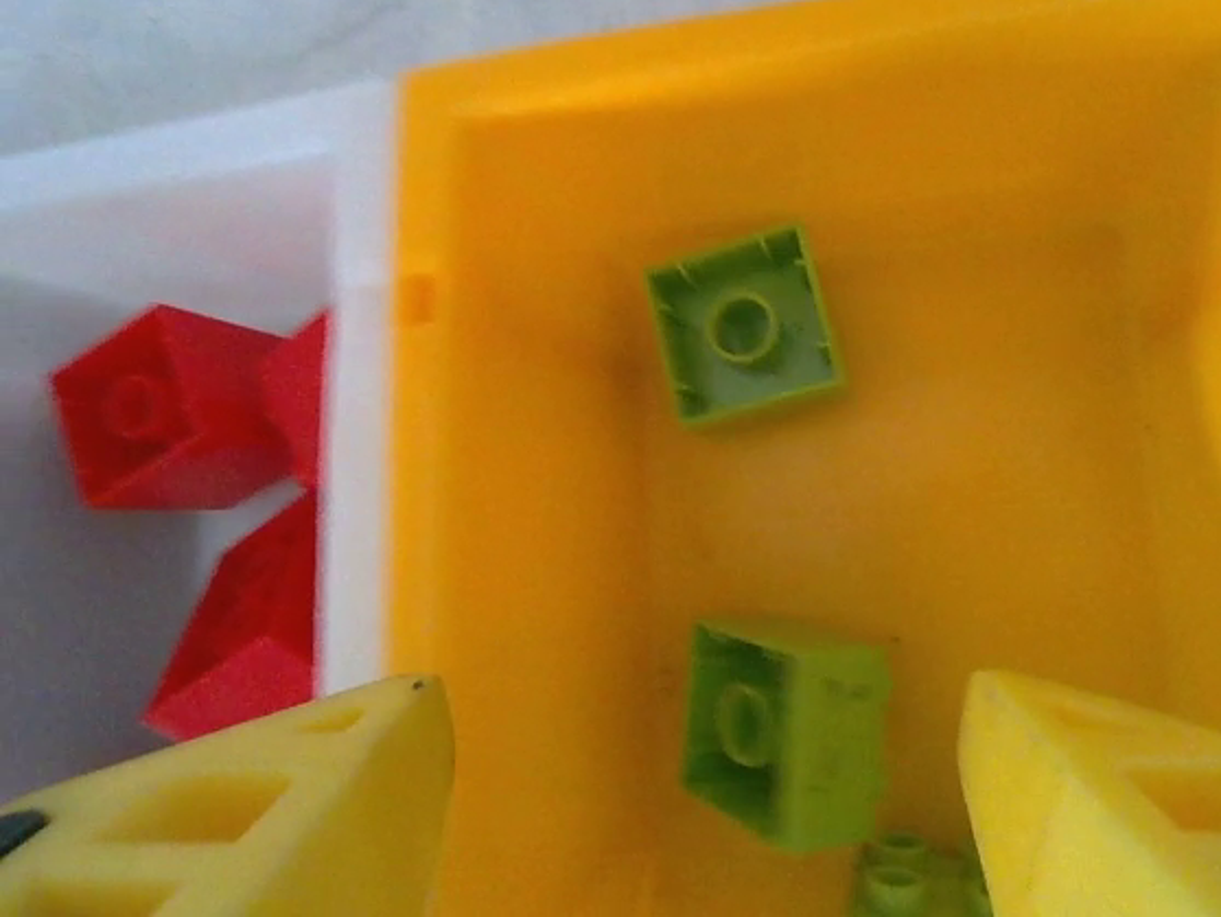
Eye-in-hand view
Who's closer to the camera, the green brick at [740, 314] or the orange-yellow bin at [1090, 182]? The orange-yellow bin
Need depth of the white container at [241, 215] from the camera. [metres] 0.147 metres
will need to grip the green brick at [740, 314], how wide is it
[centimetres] 3.0 centimetres
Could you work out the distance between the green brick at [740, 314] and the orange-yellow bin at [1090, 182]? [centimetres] 6.2 centimetres
